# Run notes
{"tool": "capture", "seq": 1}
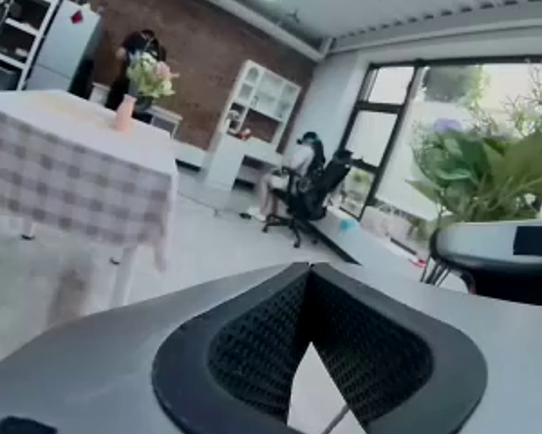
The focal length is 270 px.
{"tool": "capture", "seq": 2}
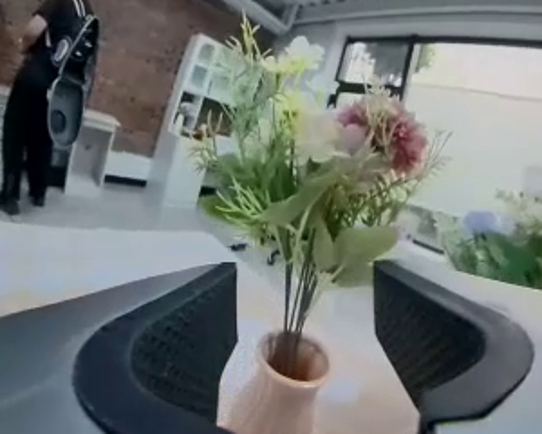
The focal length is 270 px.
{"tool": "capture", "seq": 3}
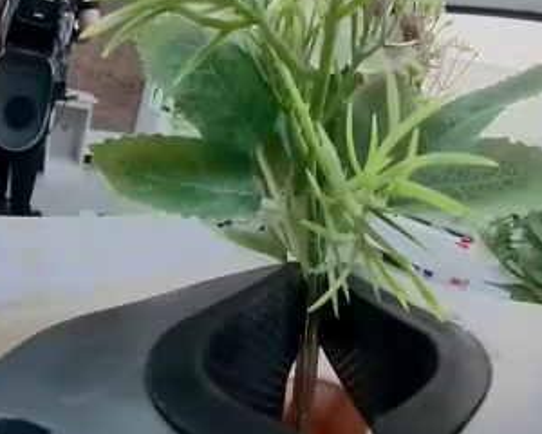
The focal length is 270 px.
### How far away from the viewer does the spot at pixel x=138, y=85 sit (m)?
About 2.76 metres from the camera.

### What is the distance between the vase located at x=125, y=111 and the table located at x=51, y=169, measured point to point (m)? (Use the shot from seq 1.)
0.41 metres

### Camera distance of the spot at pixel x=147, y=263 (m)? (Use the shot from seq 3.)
About 0.37 metres.

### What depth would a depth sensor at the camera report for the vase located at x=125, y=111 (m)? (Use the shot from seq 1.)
About 0.90 metres.

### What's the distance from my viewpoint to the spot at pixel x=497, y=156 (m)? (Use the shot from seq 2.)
I'd say 2.00 metres.

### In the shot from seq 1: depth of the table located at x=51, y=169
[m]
Looks like 0.60 metres.

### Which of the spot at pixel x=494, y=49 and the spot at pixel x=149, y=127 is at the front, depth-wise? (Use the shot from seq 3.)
The spot at pixel x=494, y=49, I think.

